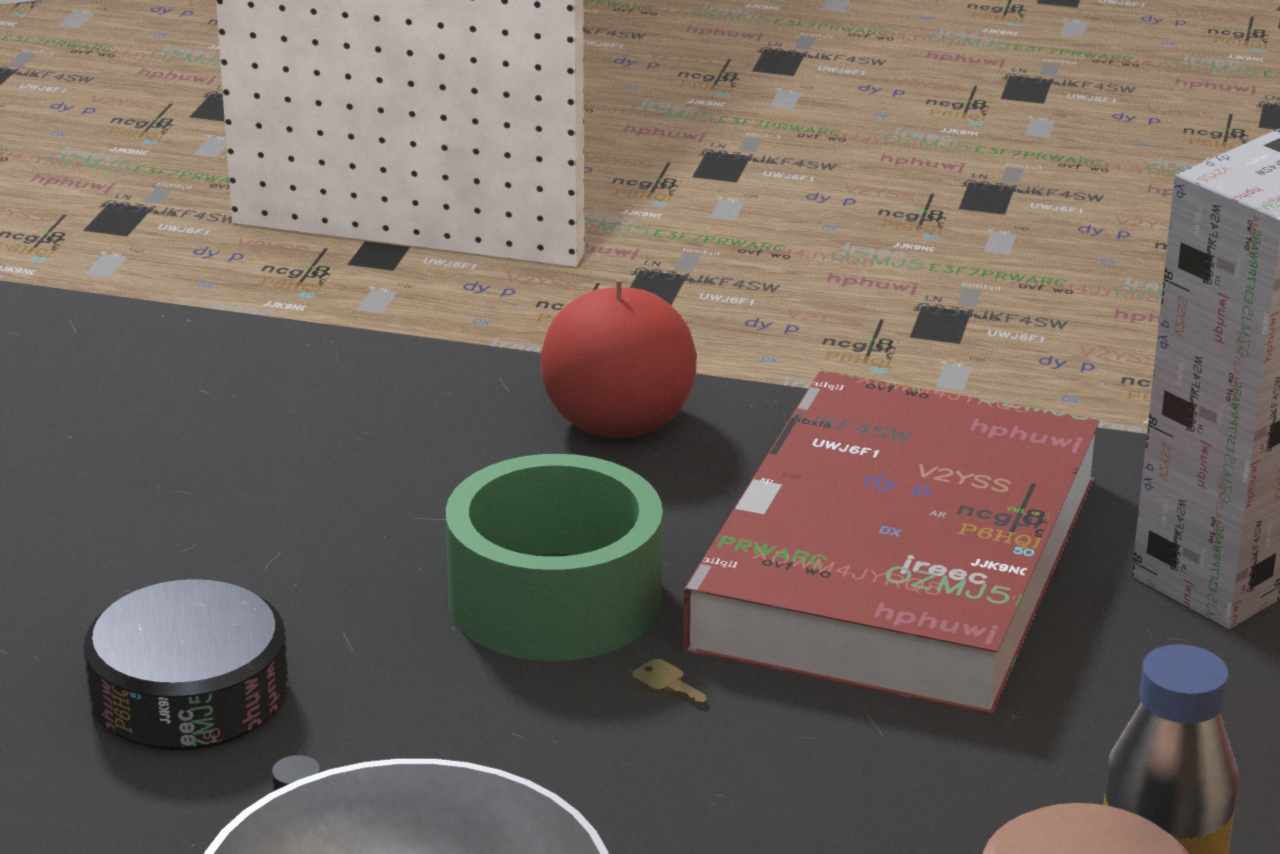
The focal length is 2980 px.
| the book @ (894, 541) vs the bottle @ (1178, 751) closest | the bottle |
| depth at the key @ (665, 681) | 1.29 meters |
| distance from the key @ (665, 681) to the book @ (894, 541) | 0.13 meters |
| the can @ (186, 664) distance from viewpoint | 1.24 meters |
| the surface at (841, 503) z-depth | 1.36 meters |
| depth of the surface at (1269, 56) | 4.12 meters |
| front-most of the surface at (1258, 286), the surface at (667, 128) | the surface at (1258, 286) |
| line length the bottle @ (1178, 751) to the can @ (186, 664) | 0.42 meters |
